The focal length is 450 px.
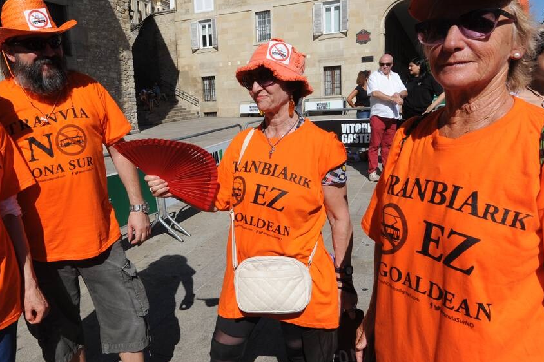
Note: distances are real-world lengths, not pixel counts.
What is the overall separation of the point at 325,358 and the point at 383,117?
665 centimetres

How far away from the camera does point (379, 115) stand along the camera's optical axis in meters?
8.33

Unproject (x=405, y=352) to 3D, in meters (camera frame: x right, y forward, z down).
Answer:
(0.41, 1.47, 0.54)

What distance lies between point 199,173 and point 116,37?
1609 centimetres

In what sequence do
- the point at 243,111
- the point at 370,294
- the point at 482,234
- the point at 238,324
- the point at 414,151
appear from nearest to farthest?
the point at 482,234, the point at 414,151, the point at 238,324, the point at 370,294, the point at 243,111

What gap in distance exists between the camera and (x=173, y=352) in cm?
321

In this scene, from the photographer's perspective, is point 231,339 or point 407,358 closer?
point 407,358

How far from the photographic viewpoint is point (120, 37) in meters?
16.5

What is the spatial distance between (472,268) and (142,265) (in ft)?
13.4

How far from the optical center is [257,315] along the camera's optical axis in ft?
6.89

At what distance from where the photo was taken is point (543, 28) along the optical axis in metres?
1.49

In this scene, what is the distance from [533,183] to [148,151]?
4.77 ft

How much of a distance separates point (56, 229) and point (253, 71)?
4.32ft

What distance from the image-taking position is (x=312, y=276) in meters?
2.13

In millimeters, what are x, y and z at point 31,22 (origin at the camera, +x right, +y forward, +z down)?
(-1217, 2148, -804)

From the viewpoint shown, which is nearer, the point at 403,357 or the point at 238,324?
the point at 403,357

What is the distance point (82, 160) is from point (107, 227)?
413 mm

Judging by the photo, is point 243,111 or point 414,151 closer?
point 414,151

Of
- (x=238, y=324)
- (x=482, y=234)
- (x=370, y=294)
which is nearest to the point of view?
(x=482, y=234)

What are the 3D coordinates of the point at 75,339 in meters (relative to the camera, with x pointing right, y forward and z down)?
(-1.12, 2.44, 0.91)

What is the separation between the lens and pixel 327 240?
219 inches

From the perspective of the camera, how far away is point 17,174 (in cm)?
203

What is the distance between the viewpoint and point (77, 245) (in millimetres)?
2299
